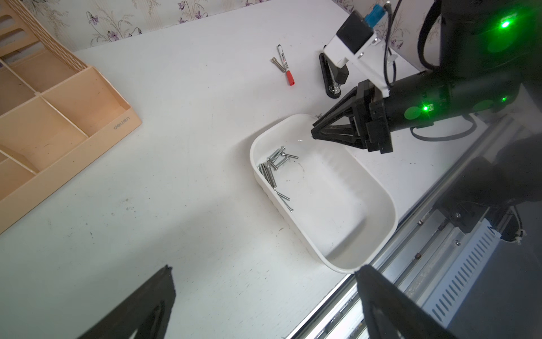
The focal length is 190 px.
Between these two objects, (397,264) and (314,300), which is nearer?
(314,300)

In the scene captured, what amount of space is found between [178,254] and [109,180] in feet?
0.582

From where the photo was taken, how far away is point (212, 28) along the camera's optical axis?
545mm

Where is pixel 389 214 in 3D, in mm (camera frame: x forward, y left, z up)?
(303, -195, -71)

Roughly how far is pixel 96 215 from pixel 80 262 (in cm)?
6.4

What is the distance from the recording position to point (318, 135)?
30.2cm

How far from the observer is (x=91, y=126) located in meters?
0.356

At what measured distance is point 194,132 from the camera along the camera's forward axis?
1.289 ft

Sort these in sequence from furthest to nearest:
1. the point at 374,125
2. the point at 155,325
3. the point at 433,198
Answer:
the point at 433,198 → the point at 374,125 → the point at 155,325

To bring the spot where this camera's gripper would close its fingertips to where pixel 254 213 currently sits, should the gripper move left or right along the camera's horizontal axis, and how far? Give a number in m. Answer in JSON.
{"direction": "left", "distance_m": 0.025}

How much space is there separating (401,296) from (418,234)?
37.5cm

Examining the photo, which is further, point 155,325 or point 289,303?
point 289,303

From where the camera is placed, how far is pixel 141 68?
1.478ft

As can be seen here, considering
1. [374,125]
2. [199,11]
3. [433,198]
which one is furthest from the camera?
[199,11]

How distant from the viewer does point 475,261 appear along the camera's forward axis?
344mm

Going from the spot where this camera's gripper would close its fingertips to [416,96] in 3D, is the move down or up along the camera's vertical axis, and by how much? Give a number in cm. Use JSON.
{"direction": "up", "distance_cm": 12.4}

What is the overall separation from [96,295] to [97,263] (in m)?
0.040

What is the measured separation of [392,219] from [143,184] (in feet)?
1.374

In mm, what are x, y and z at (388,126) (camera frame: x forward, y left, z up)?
(230, -146, 46)

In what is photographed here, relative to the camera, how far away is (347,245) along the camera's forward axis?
1.081ft

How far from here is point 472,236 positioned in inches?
14.27

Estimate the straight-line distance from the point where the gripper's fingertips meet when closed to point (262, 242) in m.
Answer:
0.234

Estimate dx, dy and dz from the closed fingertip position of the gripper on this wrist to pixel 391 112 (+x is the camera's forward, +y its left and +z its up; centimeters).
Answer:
(13.0, -14.6, 11.2)

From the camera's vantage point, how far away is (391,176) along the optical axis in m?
0.403

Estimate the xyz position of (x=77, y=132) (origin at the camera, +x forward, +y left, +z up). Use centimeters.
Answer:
(32.7, 32.8, 5.6)

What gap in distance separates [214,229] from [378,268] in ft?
0.936

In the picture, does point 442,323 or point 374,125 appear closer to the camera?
point 374,125
